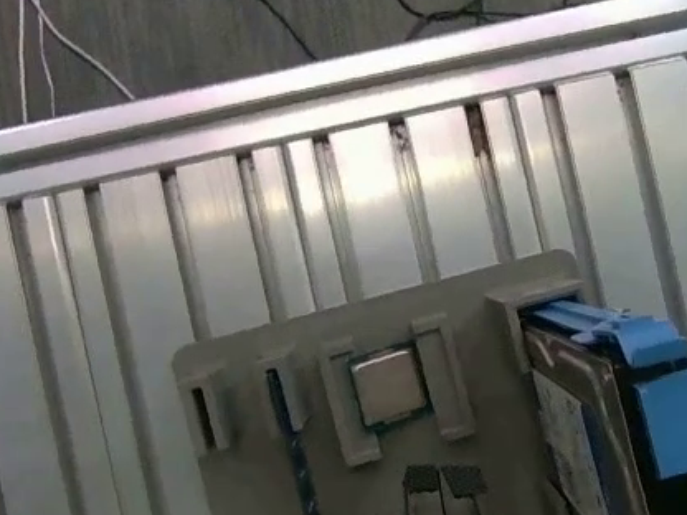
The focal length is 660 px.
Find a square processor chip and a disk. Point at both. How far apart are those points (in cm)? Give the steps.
Square processor chip: at (380, 382), depth ≈ 31.4 cm
Disk: at (600, 428), depth ≈ 20.3 cm
Offset in the image plane ≈ 7.2 cm
Depth offset = 31.4 - 20.3 = 11.1 cm
Straight-line distance = sqrt(offset in the image plane^2 + depth offset^2) = sqrt(7.2^2 + 11.1^2) = 13.2 cm
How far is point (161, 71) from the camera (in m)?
1.188
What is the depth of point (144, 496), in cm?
33.0
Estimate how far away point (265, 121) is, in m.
0.336
